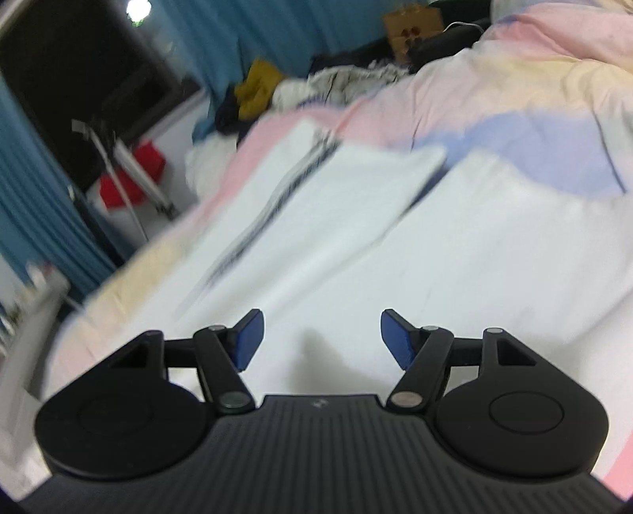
What's the z-distance of the surface at (531, 337) from the camera? [inches]
6.0 inches

Depth-wise, which is further back, the surface at (94, 270) or the surface at (293, 238)?
The surface at (94, 270)

quick q: the surface at (389, 122) farther from cam than the surface at (323, 310)?
Yes

What's the distance from my viewpoint to the surface at (491, 242)? [inches]
8.3 inches

